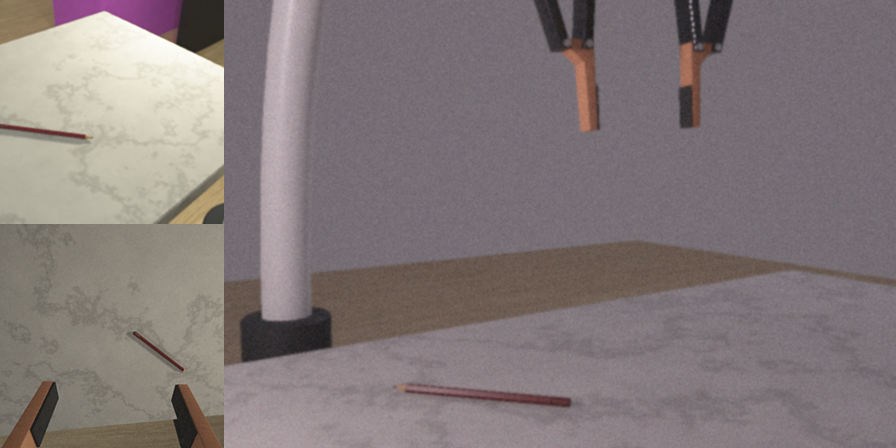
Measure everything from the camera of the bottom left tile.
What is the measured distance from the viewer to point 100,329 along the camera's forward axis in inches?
12.30

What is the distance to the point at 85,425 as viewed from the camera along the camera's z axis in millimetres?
448

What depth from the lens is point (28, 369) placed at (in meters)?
0.37

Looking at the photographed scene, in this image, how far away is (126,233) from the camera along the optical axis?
9.35 inches

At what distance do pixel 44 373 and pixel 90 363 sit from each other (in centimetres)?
11.2

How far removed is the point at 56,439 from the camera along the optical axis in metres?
1.69

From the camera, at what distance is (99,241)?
0.24 metres

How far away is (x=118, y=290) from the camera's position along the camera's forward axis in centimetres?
27.6

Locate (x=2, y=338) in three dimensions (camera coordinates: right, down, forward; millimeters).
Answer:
(-219, 5, 340)

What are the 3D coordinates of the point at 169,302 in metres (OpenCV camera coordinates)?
(0.099, -0.057, 0.278)

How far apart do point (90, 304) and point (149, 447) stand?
182.8 cm

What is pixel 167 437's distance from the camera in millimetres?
1540

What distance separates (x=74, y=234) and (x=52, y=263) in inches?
2.19

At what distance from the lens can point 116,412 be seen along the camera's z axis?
16.34 inches

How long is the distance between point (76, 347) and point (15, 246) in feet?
0.63

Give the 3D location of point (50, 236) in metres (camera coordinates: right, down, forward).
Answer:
(-0.092, -0.148, 0.249)
